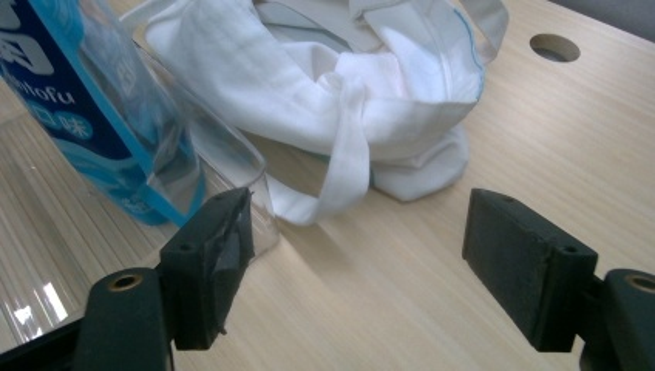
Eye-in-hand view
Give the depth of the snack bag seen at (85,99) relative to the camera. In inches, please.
roughly 5 in

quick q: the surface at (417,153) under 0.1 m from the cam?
no

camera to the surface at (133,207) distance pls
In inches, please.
roughly 8 in

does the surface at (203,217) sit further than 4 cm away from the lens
yes

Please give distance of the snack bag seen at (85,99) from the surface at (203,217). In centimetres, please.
roughly 9 cm

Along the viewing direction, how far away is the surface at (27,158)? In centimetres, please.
roughly 27 cm

